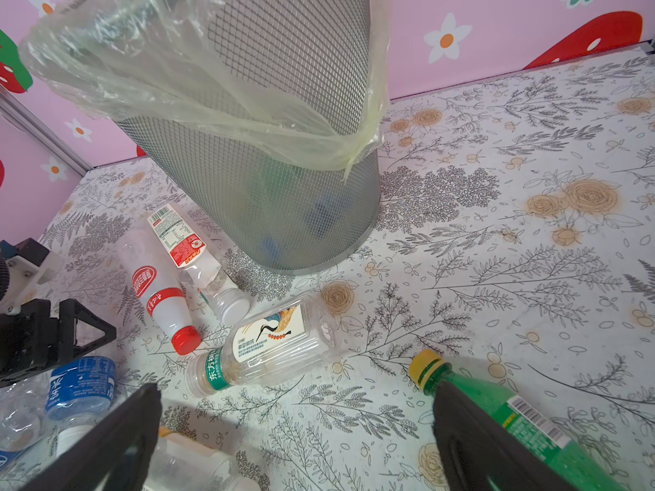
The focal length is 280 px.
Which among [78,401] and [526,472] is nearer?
[526,472]

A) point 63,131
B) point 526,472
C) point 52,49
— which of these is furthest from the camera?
point 63,131

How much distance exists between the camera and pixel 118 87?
131 mm

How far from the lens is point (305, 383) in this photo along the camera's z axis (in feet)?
0.95

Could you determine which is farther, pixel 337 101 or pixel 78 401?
pixel 78 401

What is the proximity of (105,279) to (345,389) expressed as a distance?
44.8 centimetres

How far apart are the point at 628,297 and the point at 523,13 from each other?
1.248 feet

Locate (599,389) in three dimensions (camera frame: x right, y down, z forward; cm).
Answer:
(20.5, 10.2, 24.0)

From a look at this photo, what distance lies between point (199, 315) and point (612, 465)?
39.9 cm

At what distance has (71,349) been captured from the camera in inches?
10.66

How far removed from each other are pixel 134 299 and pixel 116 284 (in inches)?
2.51

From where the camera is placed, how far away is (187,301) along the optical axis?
1.252 feet

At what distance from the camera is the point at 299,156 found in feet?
0.64

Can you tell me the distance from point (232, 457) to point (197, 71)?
1.017ft

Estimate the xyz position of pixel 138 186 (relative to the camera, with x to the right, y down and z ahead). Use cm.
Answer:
(-42.4, -12.3, 58.2)

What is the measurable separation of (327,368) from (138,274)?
274 mm

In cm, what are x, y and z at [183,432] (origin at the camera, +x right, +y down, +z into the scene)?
(-15.8, 19.0, 29.3)

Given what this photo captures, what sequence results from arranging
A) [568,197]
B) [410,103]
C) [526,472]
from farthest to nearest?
[410,103] > [568,197] > [526,472]

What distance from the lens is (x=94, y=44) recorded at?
11.8cm

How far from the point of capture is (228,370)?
26.7 cm

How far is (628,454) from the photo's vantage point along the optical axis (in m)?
0.22

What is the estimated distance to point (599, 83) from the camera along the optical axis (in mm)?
398

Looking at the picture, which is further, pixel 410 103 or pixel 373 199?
pixel 410 103
